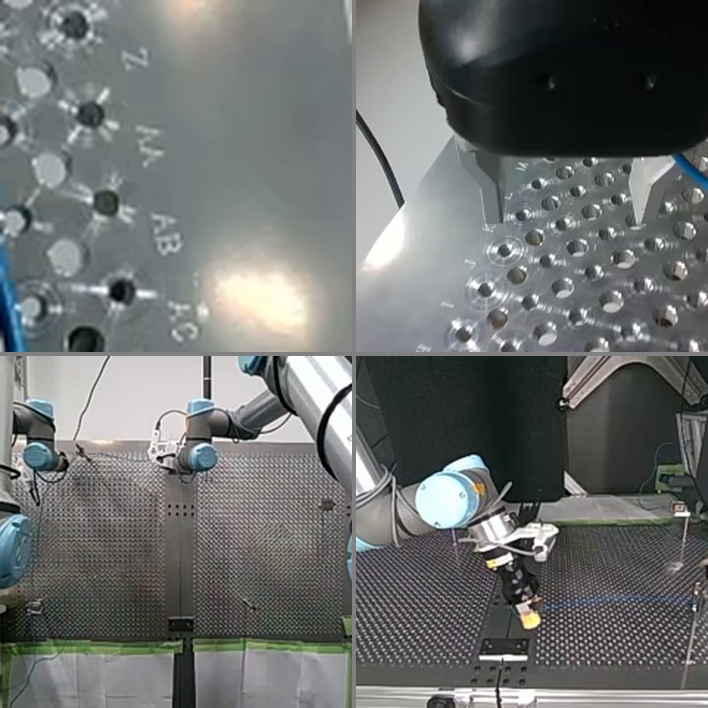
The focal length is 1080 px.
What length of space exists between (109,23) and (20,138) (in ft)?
0.107

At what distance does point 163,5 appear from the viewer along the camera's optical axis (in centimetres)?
24.7

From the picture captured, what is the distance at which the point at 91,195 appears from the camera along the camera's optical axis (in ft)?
0.785

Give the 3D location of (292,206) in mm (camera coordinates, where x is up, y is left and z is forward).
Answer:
(-7, -26, 249)

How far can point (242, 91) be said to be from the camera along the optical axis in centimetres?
24.9

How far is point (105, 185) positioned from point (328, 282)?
55 millimetres

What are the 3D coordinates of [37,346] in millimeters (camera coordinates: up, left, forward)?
(-37, 30, 233)

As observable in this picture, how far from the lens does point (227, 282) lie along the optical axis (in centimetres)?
24.4

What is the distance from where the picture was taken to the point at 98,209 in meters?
0.239

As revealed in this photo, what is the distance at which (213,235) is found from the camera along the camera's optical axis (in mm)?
245

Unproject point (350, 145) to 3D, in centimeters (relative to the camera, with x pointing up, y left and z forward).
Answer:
(0.7, -3.9, 25.4)

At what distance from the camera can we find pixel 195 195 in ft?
0.803

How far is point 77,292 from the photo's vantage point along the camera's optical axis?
0.236 metres

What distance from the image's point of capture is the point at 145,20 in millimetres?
246

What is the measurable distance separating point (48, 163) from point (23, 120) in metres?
0.011
